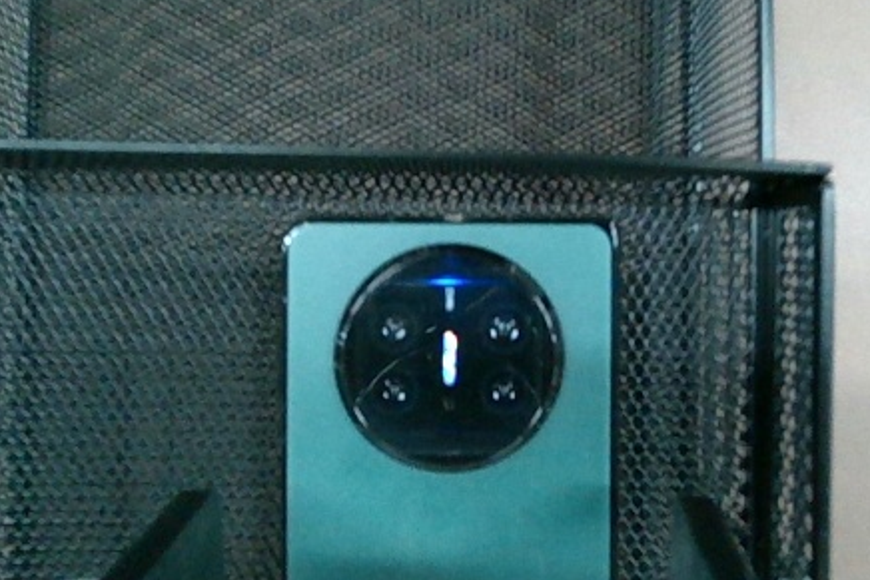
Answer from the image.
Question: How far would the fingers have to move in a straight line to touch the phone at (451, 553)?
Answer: Around 0.8 centimetres

